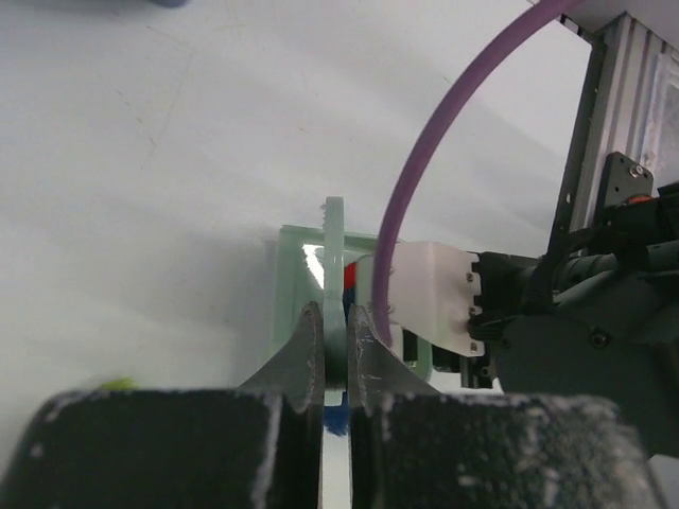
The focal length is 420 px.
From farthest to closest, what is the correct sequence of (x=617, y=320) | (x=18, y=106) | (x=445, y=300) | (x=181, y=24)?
(x=181, y=24) → (x=18, y=106) → (x=445, y=300) → (x=617, y=320)

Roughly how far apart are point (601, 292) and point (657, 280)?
2.5 cm

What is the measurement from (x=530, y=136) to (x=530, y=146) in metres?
0.013

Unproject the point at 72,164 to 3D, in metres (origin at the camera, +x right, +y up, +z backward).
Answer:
(-0.203, 0.070, -0.308)

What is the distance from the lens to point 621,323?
0.131 meters

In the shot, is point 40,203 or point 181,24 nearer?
point 40,203

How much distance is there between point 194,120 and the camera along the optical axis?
34.4 centimetres

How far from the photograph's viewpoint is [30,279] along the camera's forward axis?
0.947 ft

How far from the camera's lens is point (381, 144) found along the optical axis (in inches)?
15.73

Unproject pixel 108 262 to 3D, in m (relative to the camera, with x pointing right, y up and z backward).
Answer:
(-0.175, -0.003, -0.307)

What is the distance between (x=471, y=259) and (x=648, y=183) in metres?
0.419

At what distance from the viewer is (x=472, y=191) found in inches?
16.85

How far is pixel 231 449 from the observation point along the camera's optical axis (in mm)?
37

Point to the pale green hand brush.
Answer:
(335, 238)

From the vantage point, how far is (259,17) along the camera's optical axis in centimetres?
37.8

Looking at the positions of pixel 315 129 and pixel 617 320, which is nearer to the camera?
pixel 617 320

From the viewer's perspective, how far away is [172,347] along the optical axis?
0.312 m

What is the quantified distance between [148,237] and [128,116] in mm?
99
